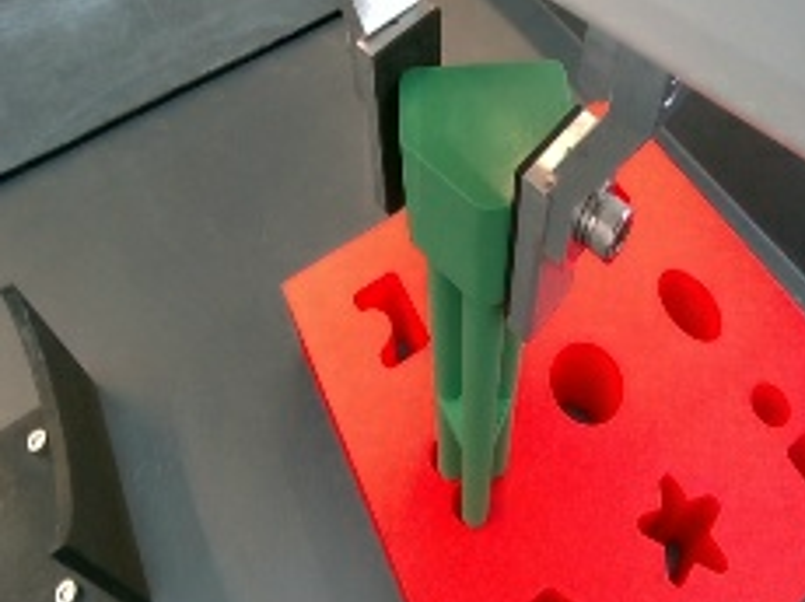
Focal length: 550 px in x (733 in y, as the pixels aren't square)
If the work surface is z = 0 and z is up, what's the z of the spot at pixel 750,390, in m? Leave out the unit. 0.049
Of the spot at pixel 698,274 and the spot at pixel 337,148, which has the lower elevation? spot at pixel 337,148
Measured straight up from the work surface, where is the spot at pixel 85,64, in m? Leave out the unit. 0.026
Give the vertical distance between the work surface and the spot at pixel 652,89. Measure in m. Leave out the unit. 0.221
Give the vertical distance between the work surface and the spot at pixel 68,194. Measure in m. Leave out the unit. 0.000
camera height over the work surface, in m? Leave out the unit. 0.281
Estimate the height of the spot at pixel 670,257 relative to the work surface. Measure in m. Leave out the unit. 0.050
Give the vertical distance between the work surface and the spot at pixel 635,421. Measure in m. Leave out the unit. 0.050
